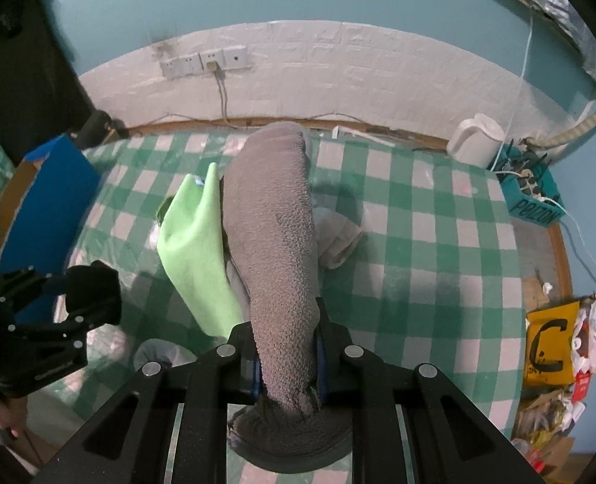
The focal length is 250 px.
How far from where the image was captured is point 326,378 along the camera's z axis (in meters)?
0.070

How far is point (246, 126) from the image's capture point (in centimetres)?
85.7

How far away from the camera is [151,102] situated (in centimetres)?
75.9

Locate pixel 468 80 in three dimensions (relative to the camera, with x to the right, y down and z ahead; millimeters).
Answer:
(544, -510, 503)

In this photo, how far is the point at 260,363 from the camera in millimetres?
82

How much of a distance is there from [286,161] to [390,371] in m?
0.114

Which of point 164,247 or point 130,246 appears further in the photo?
point 130,246

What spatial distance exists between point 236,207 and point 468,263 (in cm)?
24.8

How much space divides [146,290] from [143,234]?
0.071 meters

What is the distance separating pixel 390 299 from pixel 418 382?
0.567 ft

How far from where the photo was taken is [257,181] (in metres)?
0.131

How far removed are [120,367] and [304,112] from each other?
87.5 centimetres

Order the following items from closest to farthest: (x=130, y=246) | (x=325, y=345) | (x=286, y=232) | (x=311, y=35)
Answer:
(x=325, y=345), (x=286, y=232), (x=130, y=246), (x=311, y=35)

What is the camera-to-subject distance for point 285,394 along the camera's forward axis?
7.8 cm

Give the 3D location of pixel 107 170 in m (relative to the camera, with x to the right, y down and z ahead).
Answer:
(-0.317, -0.121, 0.305)

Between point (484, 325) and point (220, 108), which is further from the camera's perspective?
point (220, 108)

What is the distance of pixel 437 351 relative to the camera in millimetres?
196

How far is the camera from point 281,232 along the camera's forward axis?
0.113 metres

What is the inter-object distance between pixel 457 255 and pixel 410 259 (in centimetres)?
6.1

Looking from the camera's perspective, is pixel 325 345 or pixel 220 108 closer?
pixel 325 345

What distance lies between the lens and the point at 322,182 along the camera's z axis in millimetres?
275

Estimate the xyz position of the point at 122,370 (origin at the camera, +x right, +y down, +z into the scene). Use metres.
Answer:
(-0.184, 0.137, 0.183)

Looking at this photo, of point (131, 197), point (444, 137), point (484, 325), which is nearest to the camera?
point (484, 325)
